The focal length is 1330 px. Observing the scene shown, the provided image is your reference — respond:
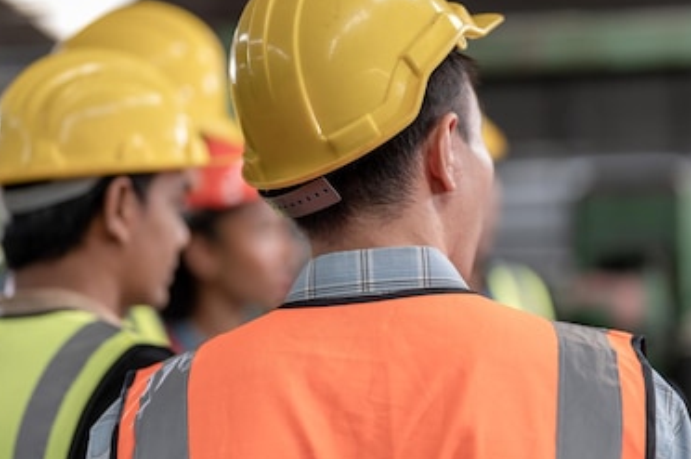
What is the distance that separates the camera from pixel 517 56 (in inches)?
142

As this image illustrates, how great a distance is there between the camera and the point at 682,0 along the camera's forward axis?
1097 centimetres

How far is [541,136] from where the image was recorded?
15006mm

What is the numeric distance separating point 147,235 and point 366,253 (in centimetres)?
85

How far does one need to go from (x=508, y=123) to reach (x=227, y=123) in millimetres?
12063

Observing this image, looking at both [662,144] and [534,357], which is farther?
[662,144]

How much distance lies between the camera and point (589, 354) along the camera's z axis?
1.23 metres

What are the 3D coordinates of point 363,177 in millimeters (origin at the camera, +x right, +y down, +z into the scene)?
(18, -53, 1344)

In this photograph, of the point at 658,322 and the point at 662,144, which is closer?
the point at 658,322

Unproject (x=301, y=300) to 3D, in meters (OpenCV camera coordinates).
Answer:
(-0.04, 0.07, 1.33)

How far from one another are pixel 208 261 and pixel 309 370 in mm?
1866

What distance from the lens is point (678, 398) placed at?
4.06ft

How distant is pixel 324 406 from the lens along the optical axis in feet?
4.09

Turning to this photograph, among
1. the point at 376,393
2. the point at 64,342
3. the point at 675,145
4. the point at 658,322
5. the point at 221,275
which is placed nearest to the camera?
the point at 376,393

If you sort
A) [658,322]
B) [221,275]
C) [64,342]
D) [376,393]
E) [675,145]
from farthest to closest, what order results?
[675,145] > [658,322] > [221,275] > [64,342] > [376,393]

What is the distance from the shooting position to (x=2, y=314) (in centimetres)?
196

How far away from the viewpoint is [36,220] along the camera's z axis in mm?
2049

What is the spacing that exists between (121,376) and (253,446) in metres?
0.55

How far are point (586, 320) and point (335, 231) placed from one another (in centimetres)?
588

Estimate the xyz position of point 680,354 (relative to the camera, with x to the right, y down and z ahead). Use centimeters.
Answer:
(118, 44, 470)

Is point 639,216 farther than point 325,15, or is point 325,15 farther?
point 639,216

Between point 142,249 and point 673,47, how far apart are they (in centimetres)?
196

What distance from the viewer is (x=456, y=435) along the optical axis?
1200mm
